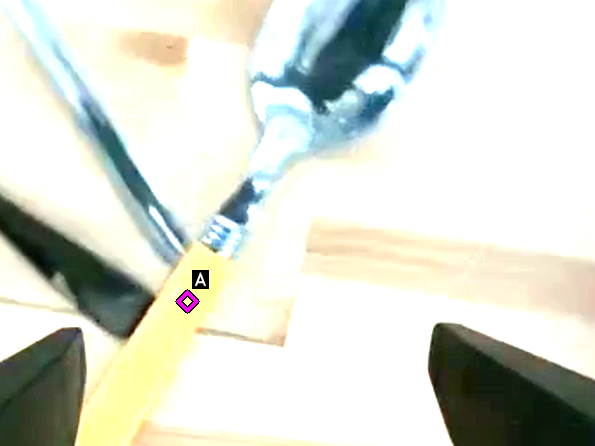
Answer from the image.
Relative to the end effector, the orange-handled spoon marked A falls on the left.
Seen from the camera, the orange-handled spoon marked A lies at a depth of 7in.
